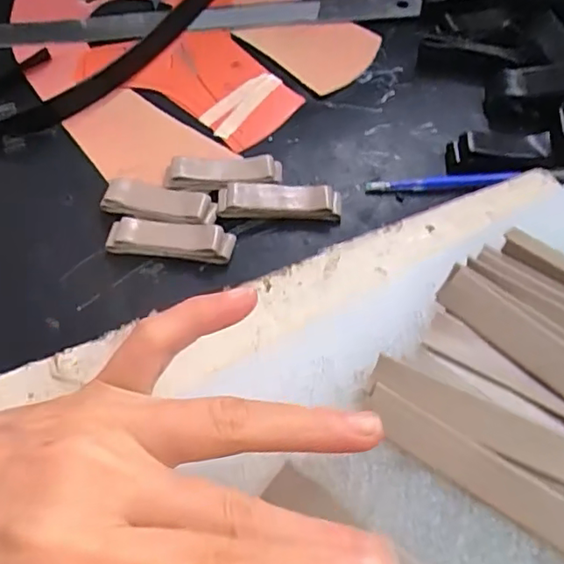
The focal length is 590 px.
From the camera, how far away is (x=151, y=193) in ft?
1.06

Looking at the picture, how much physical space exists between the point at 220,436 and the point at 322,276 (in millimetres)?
118

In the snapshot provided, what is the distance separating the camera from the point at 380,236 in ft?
0.92

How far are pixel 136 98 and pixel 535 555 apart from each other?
0.33m

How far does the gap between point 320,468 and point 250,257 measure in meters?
0.14

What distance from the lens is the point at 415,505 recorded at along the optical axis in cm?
19.5

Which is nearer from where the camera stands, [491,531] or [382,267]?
[491,531]

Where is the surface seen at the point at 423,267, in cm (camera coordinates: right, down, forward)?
(6.2, -0.6, 25.7)

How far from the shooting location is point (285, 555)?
0.14m

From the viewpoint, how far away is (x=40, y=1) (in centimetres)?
48.1

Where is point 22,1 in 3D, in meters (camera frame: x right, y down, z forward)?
(-0.214, -0.231, 0.482)

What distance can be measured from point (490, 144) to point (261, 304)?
16.5cm

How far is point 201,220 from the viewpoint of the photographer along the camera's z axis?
311mm

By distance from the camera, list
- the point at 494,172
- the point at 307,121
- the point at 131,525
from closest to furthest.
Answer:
the point at 131,525 → the point at 494,172 → the point at 307,121

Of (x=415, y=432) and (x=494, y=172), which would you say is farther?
(x=494, y=172)

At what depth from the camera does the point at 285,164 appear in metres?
0.34

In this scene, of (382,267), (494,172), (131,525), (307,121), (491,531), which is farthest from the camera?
(307,121)

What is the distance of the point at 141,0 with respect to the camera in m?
0.44

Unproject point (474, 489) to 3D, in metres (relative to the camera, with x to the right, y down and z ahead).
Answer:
(0.064, 0.069, 0.196)

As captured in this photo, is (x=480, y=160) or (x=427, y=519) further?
(x=480, y=160)

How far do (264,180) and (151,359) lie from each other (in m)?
0.16

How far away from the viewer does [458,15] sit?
39.6 centimetres

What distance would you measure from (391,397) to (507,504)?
0.165 feet
